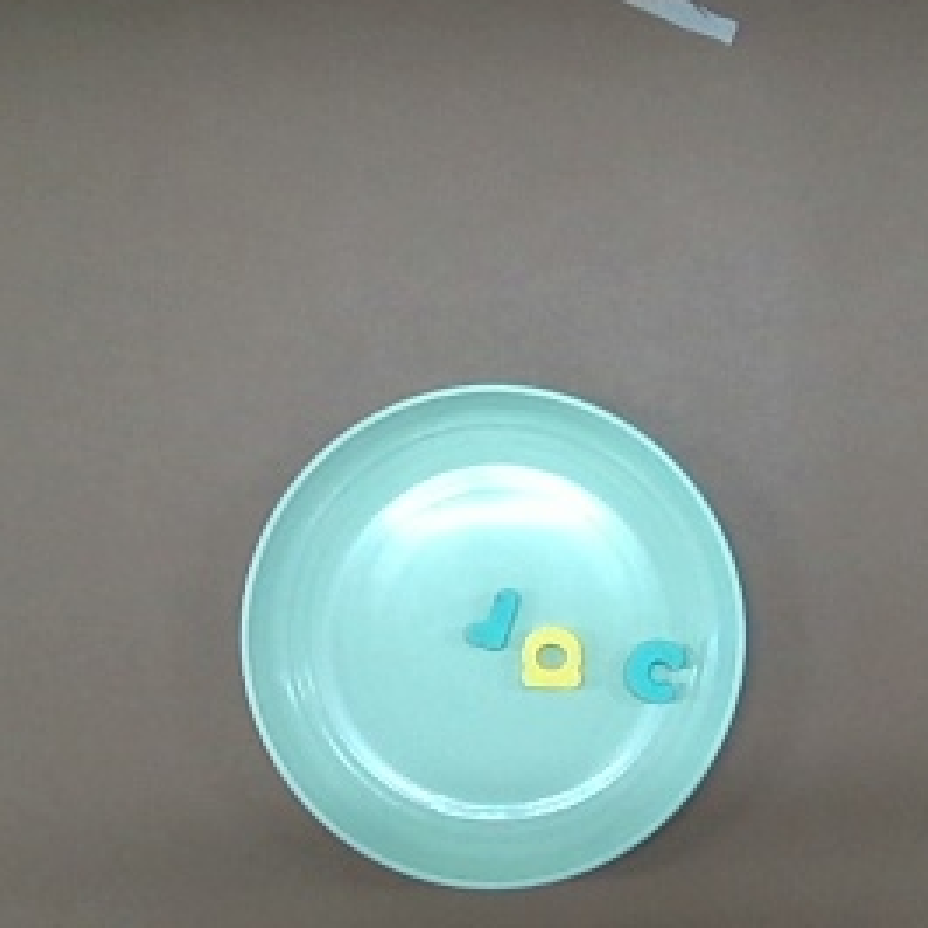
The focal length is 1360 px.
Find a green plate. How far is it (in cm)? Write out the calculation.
Position in the image: (492, 632)
Edge pixels: (243, 637), (744, 637)
Apparent size = 744 - 243 = 501 px
Physical size ≈ 19.7 cm
Depth = focal length * physical size / apparent size = 1360 * 19.7 / 501 = 53.5 cm
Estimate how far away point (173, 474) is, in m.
0.562
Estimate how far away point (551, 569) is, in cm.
54.8
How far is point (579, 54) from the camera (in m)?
0.561
